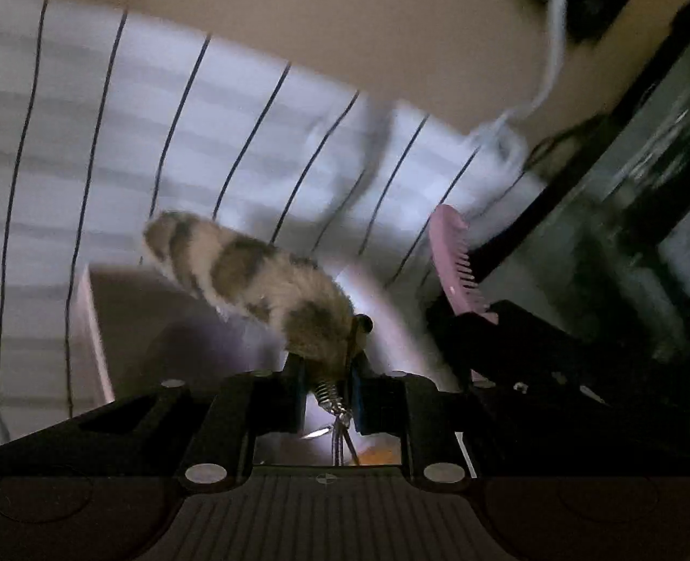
### Depth reading at the spot at pixel (58,72) in inches?
6.4

### distance camera the spot at pixel (591,42)
Report lengths in inches.
10.6

### Please give distance of the spot at pixel (626,145) from the spot at pixel (504,32). Report lengths in inches.
5.6

### Calculate the distance from the spot at pixel (37,413) to the spot at pixel (590,167). Report lengths in inches.
16.8

### Tell me the distance from the viewpoint to the spot at pixel (37,413). Report lengths in inches.
7.1

### How far does the camera sit from the spot at pixel (590,167) in inches?
10.8

